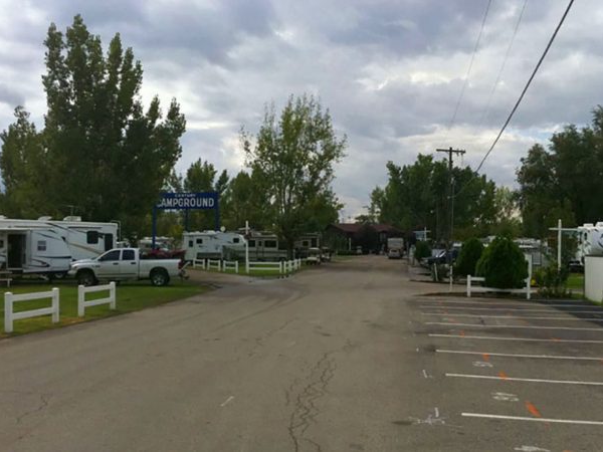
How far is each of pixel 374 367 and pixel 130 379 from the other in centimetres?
383

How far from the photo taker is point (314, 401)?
812 cm

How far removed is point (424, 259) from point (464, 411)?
4805 centimetres

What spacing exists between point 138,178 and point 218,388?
2797 cm

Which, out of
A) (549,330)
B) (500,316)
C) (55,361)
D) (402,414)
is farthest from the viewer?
(500,316)

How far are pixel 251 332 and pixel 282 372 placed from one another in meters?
4.67

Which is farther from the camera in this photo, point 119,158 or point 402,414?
point 119,158

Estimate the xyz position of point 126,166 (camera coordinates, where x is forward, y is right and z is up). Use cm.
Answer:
(3523, -945, 322)

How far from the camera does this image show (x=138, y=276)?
30634mm

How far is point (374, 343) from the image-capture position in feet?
43.7

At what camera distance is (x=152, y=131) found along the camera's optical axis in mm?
36144

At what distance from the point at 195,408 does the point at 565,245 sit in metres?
29.9

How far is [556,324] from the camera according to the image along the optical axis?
17266 mm

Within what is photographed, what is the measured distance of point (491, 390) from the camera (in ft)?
29.4

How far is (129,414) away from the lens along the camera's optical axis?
731 centimetres

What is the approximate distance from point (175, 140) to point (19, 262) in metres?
10.8

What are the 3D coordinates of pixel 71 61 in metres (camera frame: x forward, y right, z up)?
(34.86, -12.25, 8.77)

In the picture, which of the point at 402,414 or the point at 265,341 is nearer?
the point at 402,414

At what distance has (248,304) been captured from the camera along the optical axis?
22188 mm

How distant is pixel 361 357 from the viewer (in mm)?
11518

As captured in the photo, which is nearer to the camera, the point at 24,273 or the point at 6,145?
the point at 24,273

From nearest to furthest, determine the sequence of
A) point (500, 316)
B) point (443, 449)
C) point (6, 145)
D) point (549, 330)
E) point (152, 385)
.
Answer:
point (443, 449)
point (152, 385)
point (549, 330)
point (500, 316)
point (6, 145)

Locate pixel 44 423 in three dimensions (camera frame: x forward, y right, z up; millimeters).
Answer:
(6917, -2719, -2091)
